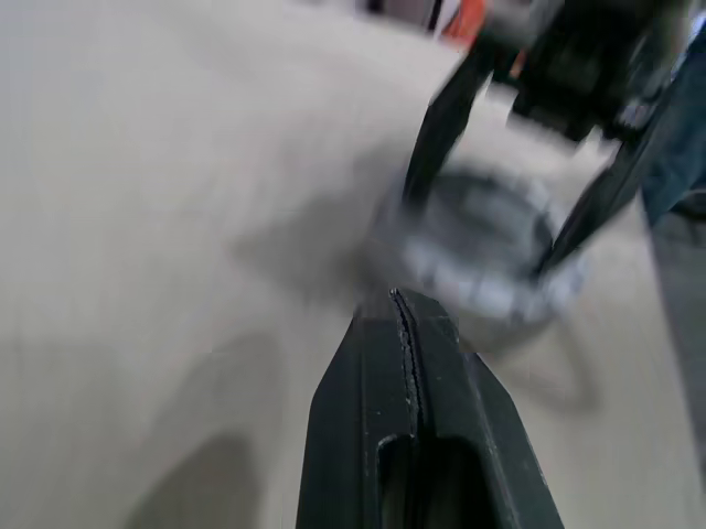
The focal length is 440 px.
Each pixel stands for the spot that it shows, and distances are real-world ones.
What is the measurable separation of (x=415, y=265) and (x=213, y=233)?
0.084 m

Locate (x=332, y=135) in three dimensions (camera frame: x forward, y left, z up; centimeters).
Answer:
(27.2, 1.4, 8.1)

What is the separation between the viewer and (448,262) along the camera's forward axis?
16.5 cm

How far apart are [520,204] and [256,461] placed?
0.515ft

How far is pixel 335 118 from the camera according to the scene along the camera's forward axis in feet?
0.951

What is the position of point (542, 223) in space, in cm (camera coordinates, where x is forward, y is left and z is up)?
(19.6, -8.4, 1.9)

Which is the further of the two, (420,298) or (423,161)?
(423,161)

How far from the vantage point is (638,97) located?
15.5 centimetres

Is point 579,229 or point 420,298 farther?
point 579,229

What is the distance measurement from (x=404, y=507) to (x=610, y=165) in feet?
0.496

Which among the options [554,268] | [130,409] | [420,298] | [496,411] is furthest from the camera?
[554,268]

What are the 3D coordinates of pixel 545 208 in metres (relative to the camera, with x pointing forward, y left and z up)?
(0.208, -0.090, 0.027)

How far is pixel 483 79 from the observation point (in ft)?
0.581

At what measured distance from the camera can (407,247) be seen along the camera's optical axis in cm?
16.7

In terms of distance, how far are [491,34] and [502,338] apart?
0.382ft

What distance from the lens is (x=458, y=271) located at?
16.2cm

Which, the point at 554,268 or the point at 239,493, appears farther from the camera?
the point at 554,268

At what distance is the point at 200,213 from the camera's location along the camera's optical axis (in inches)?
7.41

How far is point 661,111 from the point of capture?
0.155 meters

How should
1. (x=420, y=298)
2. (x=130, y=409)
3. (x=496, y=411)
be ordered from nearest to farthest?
1. (x=496, y=411)
2. (x=420, y=298)
3. (x=130, y=409)

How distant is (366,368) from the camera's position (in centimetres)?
6.7

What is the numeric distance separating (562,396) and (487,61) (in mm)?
133

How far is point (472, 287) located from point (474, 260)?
1.4 cm
